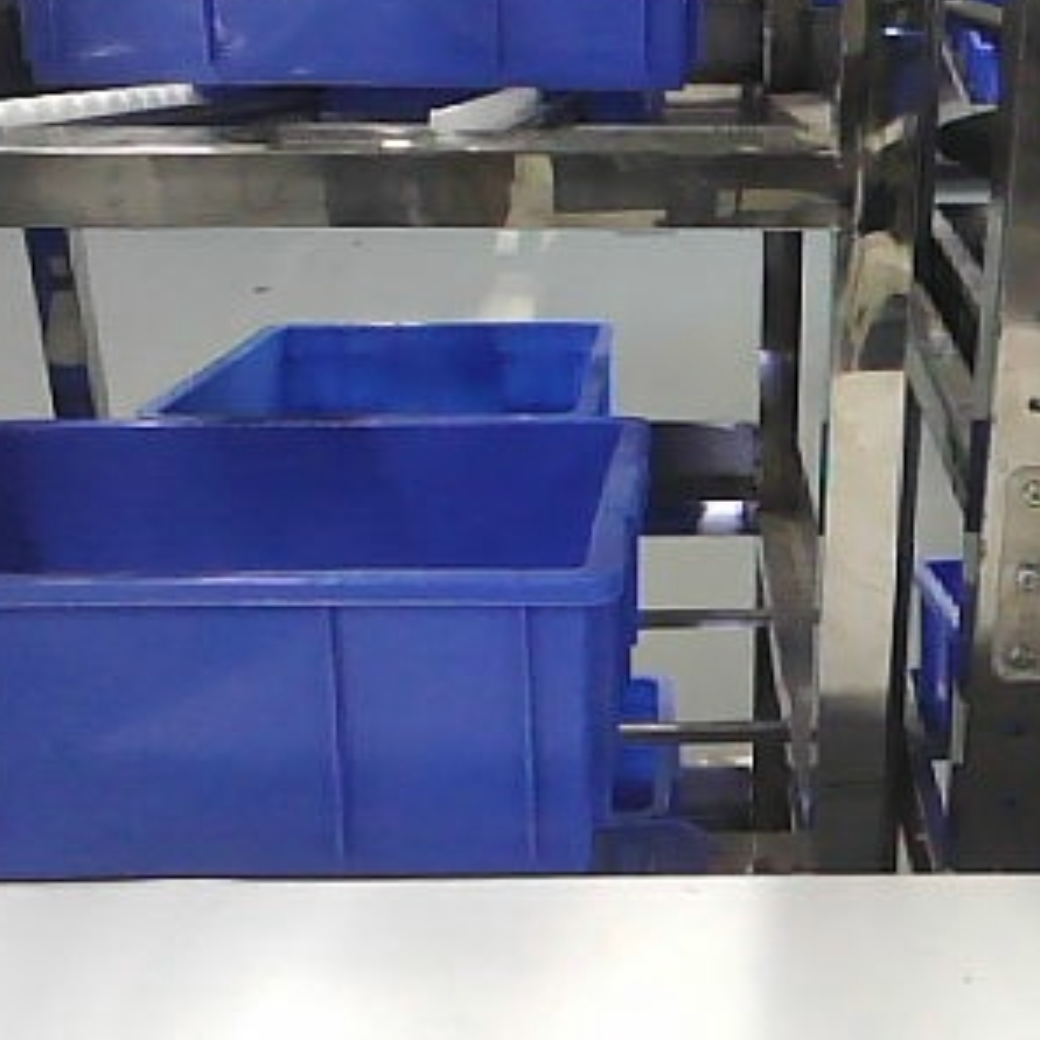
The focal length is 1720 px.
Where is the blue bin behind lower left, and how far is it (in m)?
(376, 365), 1.615 m
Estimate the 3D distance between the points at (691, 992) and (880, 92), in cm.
41.3
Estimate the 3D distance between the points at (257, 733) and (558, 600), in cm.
17.9
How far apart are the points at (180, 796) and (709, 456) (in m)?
0.830
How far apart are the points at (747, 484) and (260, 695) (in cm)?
83.1
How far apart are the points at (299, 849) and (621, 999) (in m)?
0.233
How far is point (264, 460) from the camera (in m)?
1.198
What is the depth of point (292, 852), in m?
0.914
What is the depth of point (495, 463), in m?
1.200
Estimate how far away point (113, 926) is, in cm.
81.8
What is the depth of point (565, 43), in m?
1.167
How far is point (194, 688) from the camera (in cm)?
89.3
